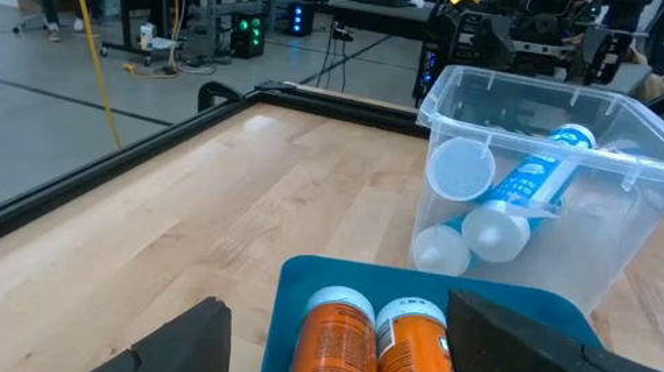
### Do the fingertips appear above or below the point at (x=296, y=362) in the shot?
above

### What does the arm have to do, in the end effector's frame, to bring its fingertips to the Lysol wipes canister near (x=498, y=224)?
right 14.1 centimeters; down 5.5 centimeters; forward 21.3 centimeters

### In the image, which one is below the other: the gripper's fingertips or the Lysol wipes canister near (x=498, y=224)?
the gripper's fingertips

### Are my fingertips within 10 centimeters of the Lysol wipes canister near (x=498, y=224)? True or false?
false

